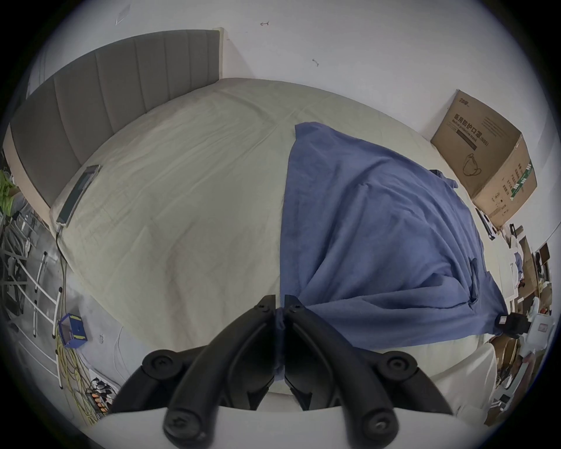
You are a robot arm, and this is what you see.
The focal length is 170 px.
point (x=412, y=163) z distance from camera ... 13 inches
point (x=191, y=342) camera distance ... 4 inches
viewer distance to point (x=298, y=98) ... 21 inches
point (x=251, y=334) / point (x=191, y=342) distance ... 4 inches
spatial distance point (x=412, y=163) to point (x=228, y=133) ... 18 inches
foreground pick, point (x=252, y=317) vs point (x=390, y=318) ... Point (x=252, y=317)
